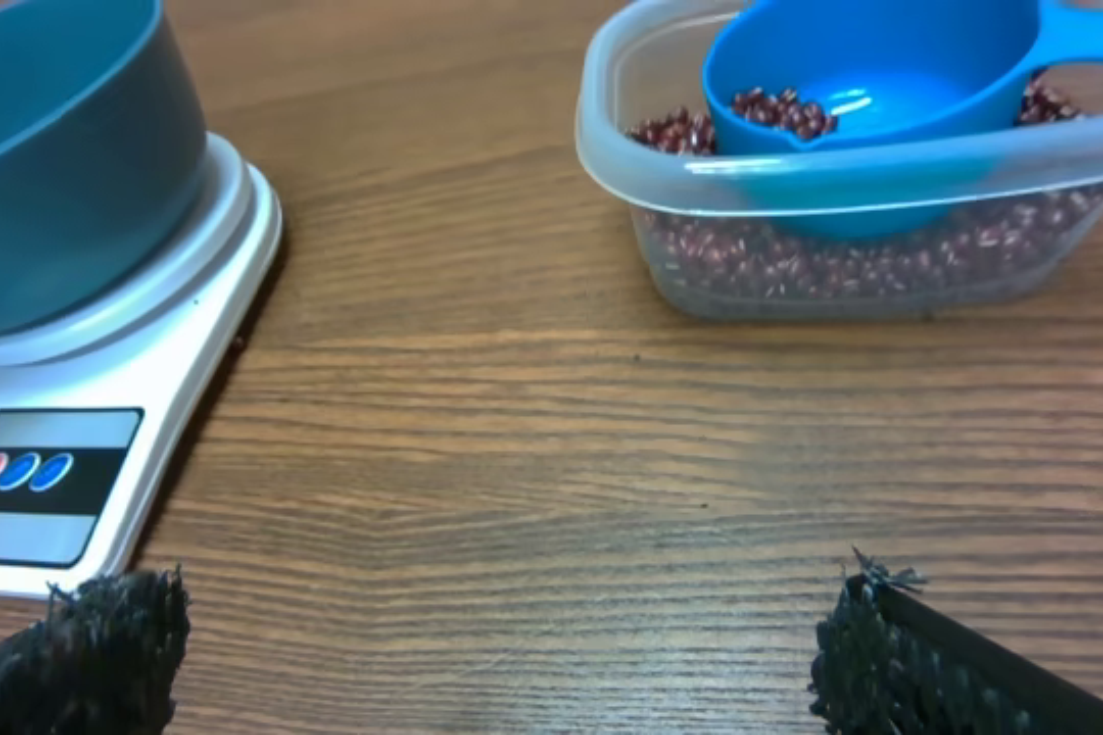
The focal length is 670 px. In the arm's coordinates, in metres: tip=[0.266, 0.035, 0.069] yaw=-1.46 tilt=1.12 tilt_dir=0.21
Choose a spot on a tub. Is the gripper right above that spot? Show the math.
Tub: at (846, 225)
Spot straight below the gripper: (579, 727)
Error right in the image ≈ 0.084 m
Error up in the image ≈ 0.109 m
Image right, in the arm's axes = (cos(yaw), sin(yaw)) = (cos(-1.46), sin(-1.46)) = (0.111, -0.994)
Image up, in the arm's axes = (-sin(yaw), cos(yaw)) = (0.994, 0.111)
Move = error right × image right + error up × image up = 0.084 × (0.111, -0.994) + 0.109 × (0.994, 0.111) = (0.118, -0.071) m
Goal = tip + move = (0.266, 0.035) + (0.118, -0.071) = (0.384, -0.036) m
Length of the move = √(0.118² + (-0.071)²) = 0.138 m
Lined up (within 0.02 m)? 0.138 ≥ 0.02, so no
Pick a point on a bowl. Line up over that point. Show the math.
Bowl: at (31, 184)
Spot straight below the gripper: (579, 727)
Error right in the image ≈ -0.149 m
Error up in the image ≈ 0.133 m
Image right, in the arm's axes = (cos(yaw), sin(yaw)) = (cos(-1.46), sin(-1.46)) = (0.111, -0.994)
Image up, in the arm's axes = (-sin(yaw), cos(yaw)) = (0.994, 0.111)
Move = error right × image right + error up × image up = -0.149 × (0.111, -0.994) + 0.133 × (0.994, 0.111) = (0.116, 0.163) m
Goal = tip + move = (0.266, 0.035) + (0.116, 0.163) = (0.382, 0.198) m
Length of the move = √(0.116² + 0.163²) = 0.200 m
Lined up before the move (within 0.02 m)? 0.200 ≥ 0.02, so no
